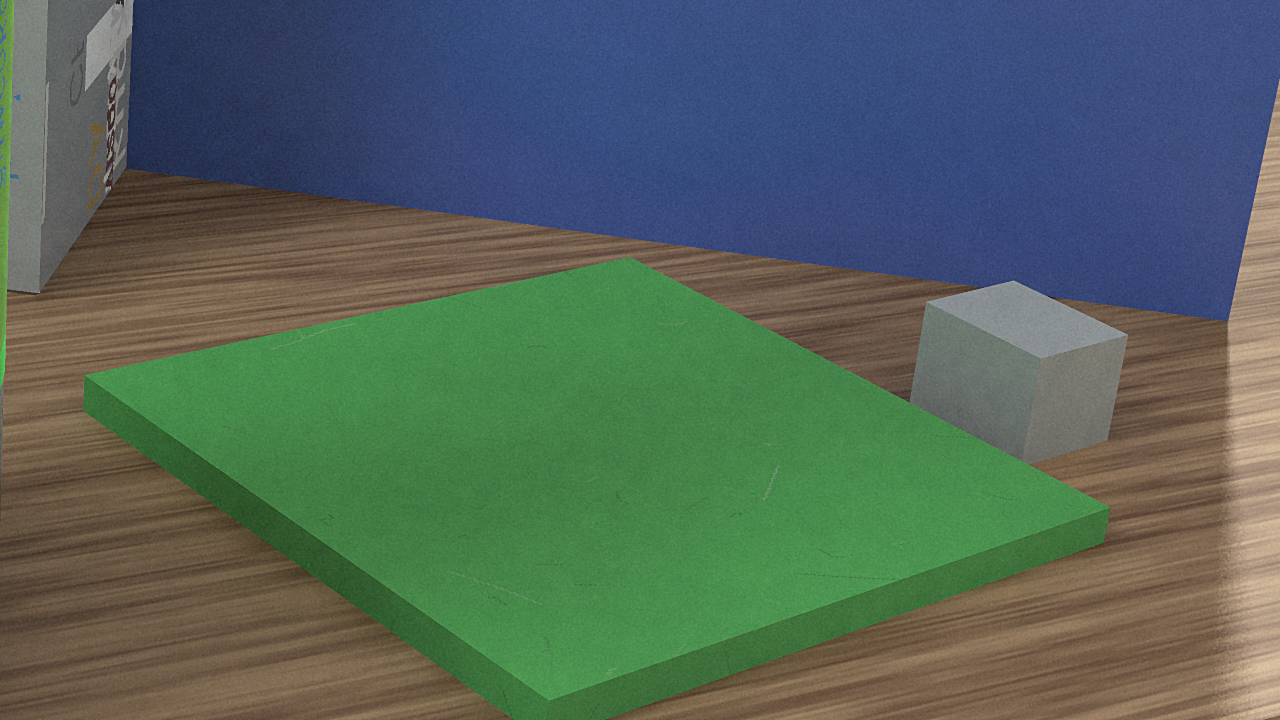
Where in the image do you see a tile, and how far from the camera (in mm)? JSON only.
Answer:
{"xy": [590, 483], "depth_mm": 388}

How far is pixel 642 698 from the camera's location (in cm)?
34.5

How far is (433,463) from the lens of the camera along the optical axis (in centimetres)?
38.8

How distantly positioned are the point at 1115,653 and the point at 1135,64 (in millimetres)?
135

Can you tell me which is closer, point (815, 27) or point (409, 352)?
point (409, 352)

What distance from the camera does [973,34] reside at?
472mm

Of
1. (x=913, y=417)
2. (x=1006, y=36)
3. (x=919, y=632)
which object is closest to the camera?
(x=919, y=632)

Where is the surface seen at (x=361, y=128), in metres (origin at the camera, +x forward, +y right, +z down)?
(0.489, -0.049, -0.040)

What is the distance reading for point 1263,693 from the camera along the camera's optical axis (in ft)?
1.202

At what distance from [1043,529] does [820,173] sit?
0.367ft

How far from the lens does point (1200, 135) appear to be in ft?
1.560

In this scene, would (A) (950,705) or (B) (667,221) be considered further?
(B) (667,221)

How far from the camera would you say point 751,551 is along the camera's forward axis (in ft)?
1.229

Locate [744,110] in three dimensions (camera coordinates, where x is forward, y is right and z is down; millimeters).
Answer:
(481, 18, -43)

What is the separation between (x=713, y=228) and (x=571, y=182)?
0.026 metres

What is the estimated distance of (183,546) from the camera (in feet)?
1.214

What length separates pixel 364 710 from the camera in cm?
33.7
